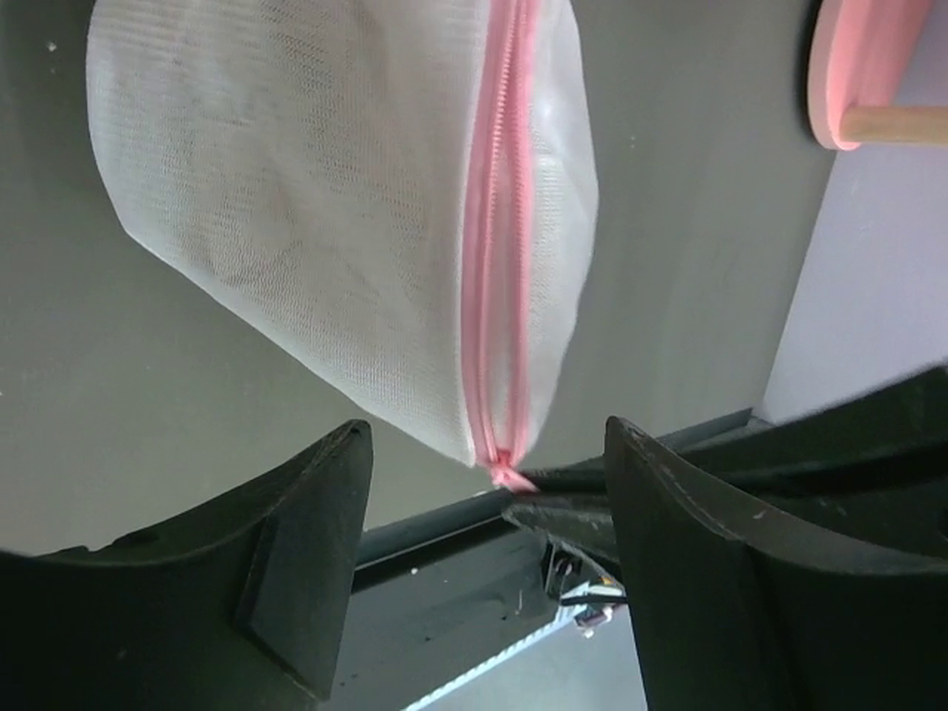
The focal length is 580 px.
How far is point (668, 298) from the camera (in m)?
0.465
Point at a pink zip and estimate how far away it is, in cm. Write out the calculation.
Position in the image: (498, 215)
Edges: (464, 244), (530, 245)
Apparent size = √((530 - 464)² + (245 - 244)²) = 66 px
True size ≈ 1.6 cm
Depth = focal length × true size / apparent size = 580 × 1.6 / 66 = 14.1 cm
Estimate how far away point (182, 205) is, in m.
0.164
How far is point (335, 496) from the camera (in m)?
0.115
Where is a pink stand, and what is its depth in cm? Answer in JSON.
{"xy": [864, 40], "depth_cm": 48.2}
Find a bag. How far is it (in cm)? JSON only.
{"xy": [366, 171], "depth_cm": 14.2}
